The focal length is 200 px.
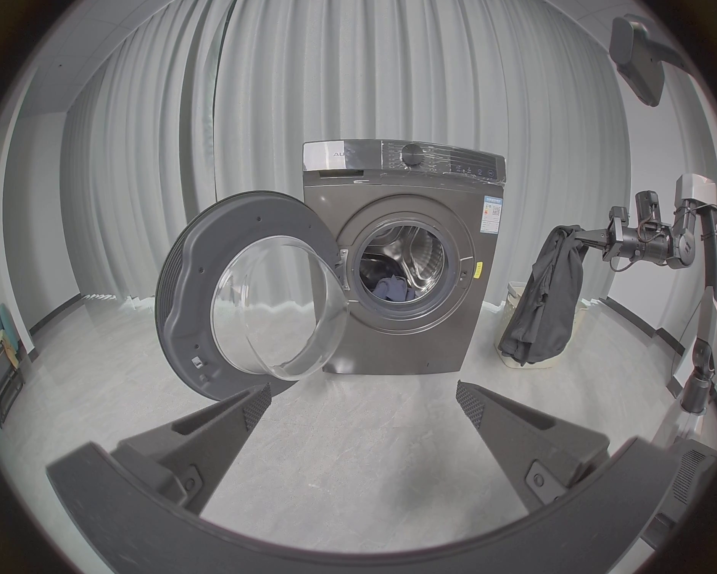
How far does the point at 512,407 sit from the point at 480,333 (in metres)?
1.204

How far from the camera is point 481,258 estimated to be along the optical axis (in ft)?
1.861

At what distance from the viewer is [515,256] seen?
118.1cm

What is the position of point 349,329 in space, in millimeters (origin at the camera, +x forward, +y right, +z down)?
(696, -33, 152)

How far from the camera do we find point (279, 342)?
425 millimetres

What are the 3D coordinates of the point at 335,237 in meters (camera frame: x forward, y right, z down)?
(0.569, -0.066, -0.144)

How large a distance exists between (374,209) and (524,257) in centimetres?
129.7

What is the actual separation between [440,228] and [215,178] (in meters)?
1.245

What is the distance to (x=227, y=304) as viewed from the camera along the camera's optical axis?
291 mm

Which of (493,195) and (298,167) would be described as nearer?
(493,195)

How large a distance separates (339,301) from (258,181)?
0.981 m

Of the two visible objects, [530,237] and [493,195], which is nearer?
[493,195]

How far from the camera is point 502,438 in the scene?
0.184 feet

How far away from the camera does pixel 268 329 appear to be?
0.391m

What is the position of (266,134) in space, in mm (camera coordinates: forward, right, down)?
(869, -514, -850)

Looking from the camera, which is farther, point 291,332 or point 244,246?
point 291,332

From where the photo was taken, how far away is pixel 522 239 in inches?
44.05

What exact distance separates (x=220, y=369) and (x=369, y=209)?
0.521 m

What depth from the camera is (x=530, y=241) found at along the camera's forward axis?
3.586ft

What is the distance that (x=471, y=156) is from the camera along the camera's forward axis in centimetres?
44.8

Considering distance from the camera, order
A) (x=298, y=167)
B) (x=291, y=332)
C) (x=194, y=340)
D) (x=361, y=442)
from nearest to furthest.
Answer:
(x=194, y=340), (x=291, y=332), (x=361, y=442), (x=298, y=167)

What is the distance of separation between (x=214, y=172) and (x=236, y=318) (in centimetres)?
114.0

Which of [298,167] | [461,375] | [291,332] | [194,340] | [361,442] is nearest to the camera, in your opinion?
[194,340]
